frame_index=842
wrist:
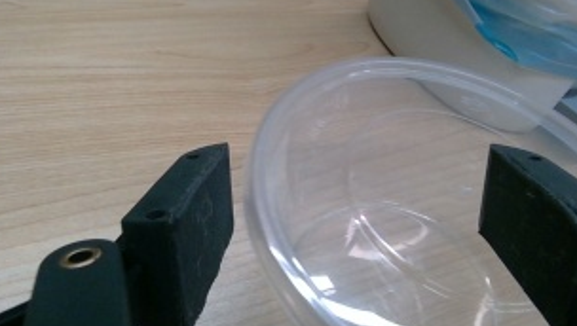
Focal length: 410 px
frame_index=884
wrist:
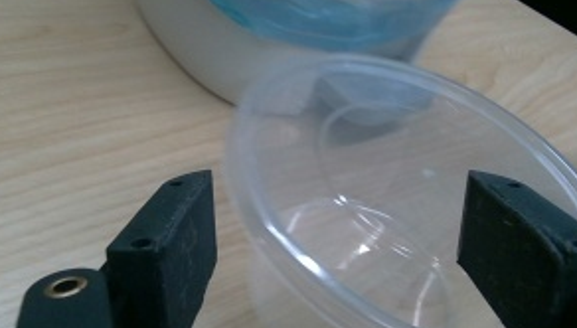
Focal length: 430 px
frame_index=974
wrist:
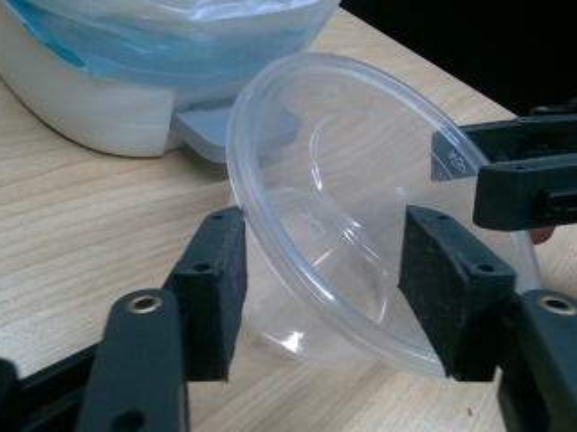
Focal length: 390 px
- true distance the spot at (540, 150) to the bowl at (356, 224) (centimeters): 9
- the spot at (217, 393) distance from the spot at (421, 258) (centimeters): 9
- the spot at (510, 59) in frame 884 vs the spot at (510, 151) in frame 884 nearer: spot at (510, 151) in frame 884
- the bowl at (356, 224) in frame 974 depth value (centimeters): 19
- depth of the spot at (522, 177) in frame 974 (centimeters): 11
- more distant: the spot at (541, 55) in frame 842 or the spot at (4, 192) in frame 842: spot at (541, 55) in frame 842
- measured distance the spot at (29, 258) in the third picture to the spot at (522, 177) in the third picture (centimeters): 17
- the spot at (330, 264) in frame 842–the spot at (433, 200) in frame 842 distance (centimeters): 5
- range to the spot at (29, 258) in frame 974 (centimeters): 15
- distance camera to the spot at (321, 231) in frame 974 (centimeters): 19
